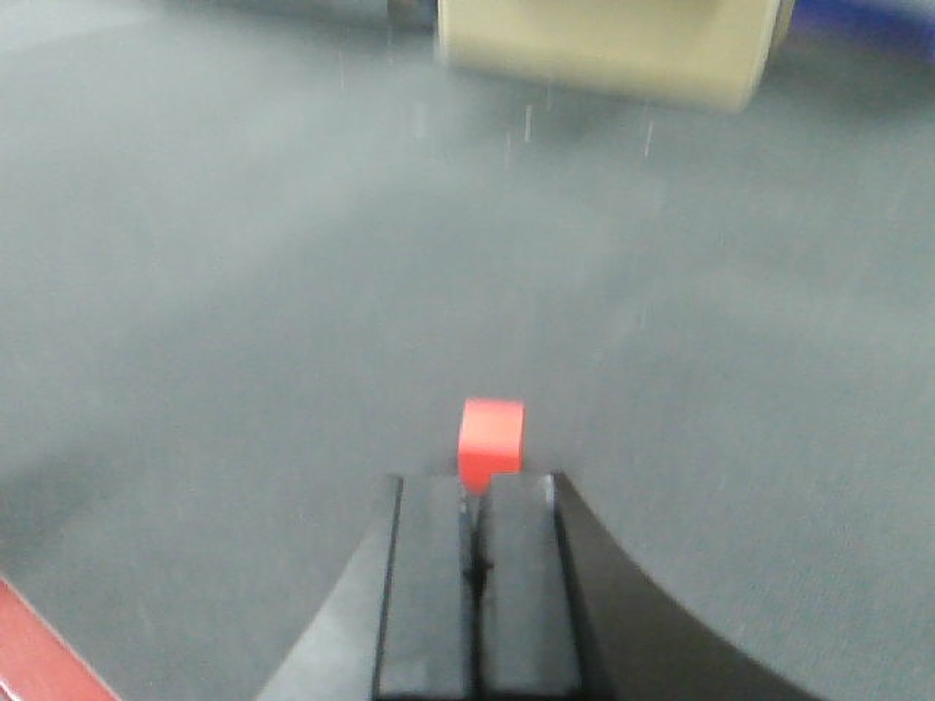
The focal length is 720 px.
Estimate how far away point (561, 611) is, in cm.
9.3
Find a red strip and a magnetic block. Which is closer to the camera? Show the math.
Red strip: at (40, 671), depth ≈ 33.7 cm
Magnetic block: at (491, 422), depth ≈ 41.8 cm
Depths: 33.7 < 41.8
Closer: red strip
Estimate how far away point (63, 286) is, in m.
0.608
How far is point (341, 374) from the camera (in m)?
0.508
